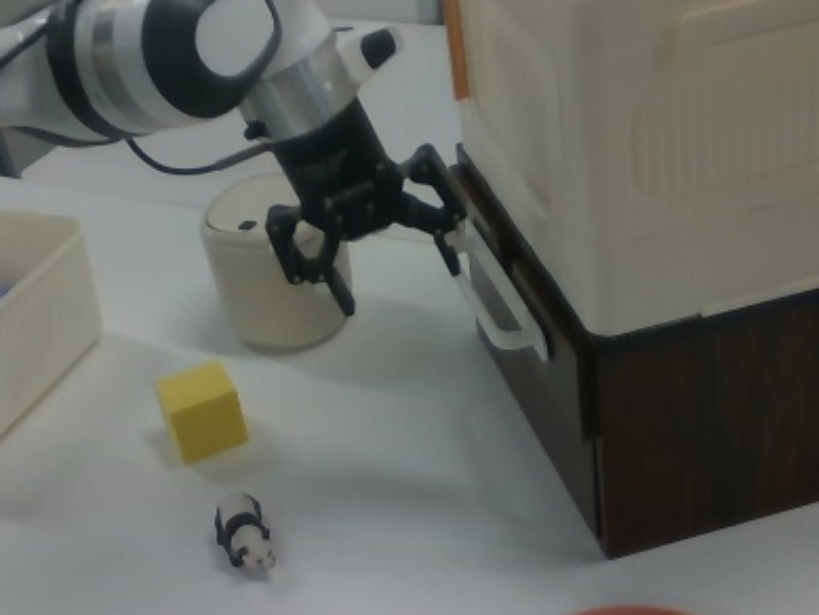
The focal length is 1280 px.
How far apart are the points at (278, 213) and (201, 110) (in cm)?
18.5
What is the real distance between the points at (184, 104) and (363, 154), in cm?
17.0
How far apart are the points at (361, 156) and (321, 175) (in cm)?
3.2
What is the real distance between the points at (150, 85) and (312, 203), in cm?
20.6
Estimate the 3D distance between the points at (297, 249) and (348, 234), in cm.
5.1
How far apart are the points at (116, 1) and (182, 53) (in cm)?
5.8
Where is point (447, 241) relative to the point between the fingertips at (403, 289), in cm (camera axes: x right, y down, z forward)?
3.4, -3.6, -3.2
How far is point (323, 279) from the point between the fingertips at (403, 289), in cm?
6.6
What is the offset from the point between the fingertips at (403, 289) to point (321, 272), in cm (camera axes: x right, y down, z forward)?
-6.3, -1.3, -2.2
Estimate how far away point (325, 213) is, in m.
0.96
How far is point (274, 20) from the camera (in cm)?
82.2
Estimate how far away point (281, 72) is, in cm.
86.4
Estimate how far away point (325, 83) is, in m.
0.88
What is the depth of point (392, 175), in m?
0.94
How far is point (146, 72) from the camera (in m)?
0.77
